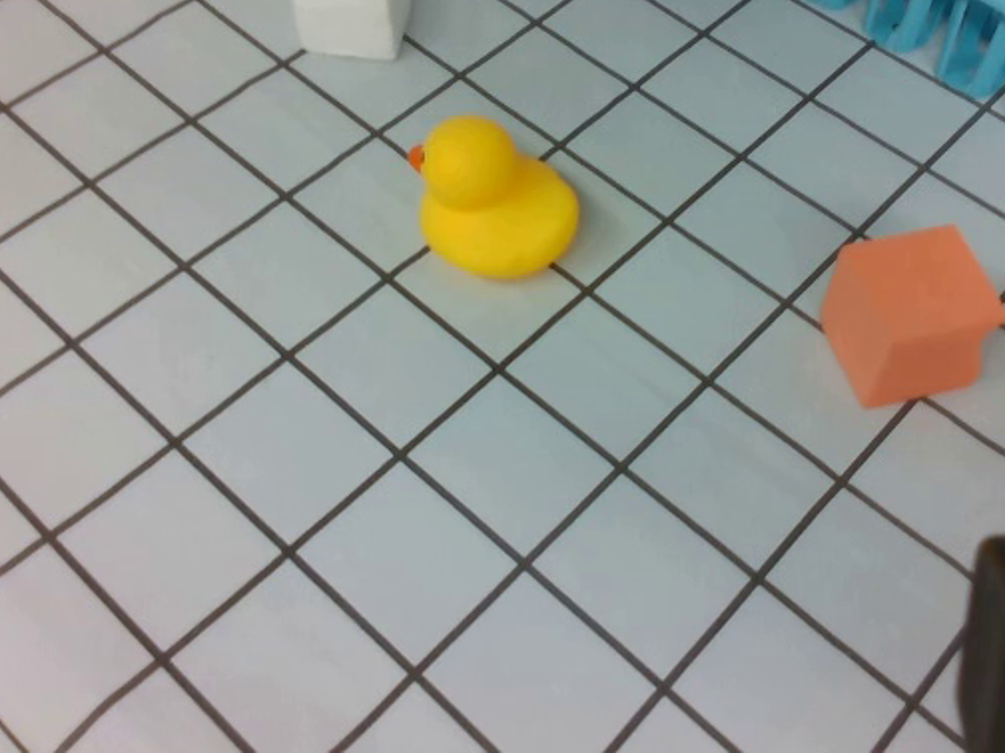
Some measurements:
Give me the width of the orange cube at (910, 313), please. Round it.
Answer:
0.05 meters, roughly.
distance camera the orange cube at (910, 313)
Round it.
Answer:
The orange cube at (910, 313) sits about 0.33 meters away.
